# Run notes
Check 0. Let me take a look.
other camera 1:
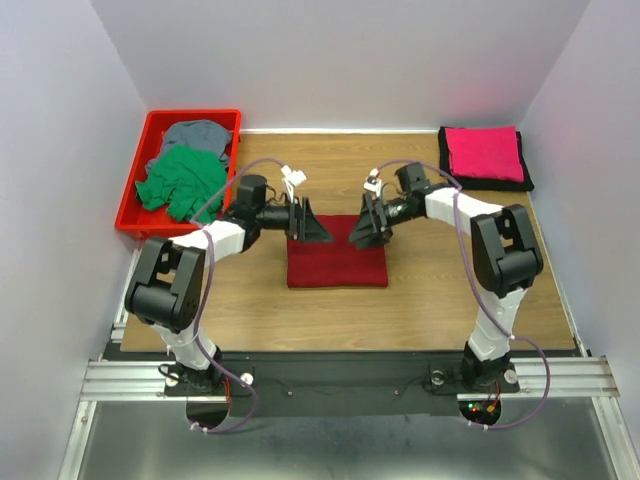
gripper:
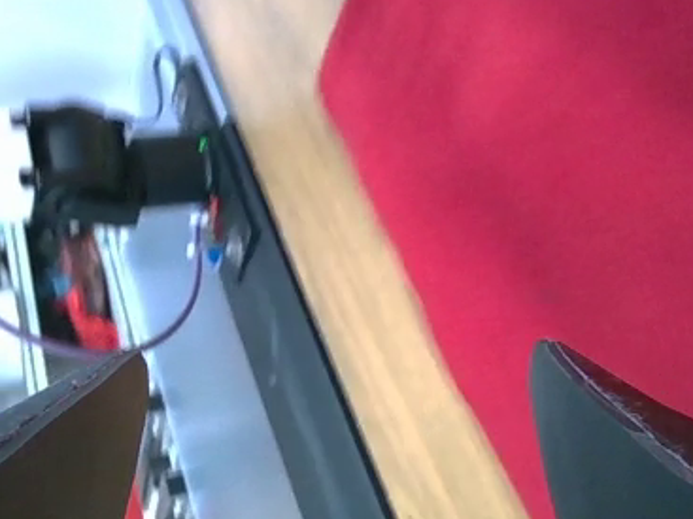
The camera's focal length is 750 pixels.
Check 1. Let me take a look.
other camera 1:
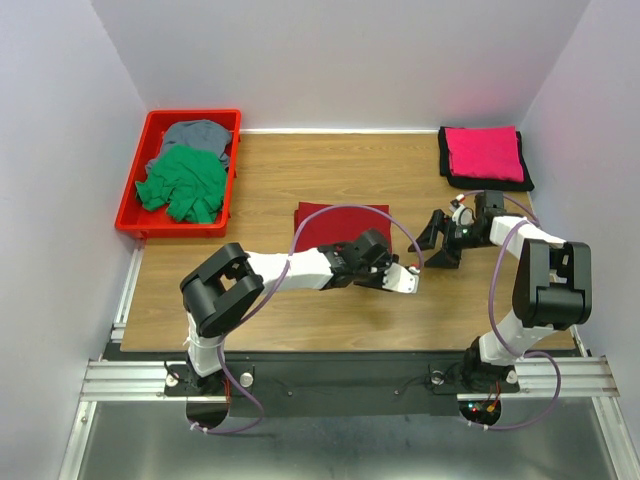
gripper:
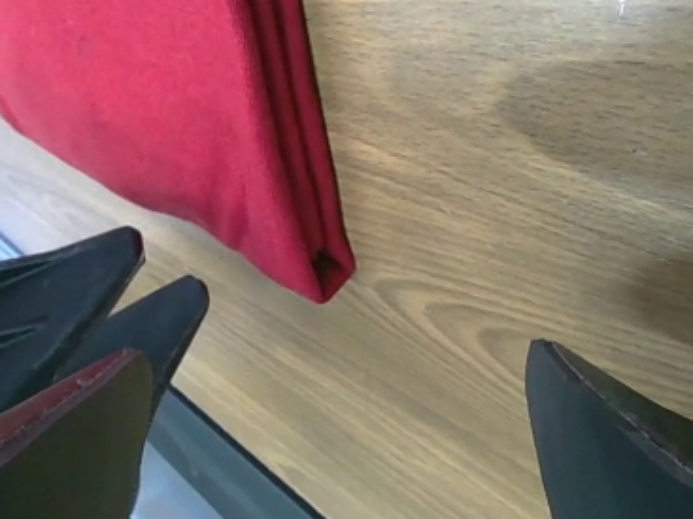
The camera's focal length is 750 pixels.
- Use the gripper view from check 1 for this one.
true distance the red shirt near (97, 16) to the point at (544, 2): 6 in
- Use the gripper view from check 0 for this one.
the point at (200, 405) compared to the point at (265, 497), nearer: the point at (265, 497)
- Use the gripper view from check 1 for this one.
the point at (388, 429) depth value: 11 in
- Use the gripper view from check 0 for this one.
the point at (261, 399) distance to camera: 23 in
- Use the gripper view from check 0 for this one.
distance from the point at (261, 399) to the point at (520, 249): 14 in
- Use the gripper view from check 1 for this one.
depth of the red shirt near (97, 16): 9 in
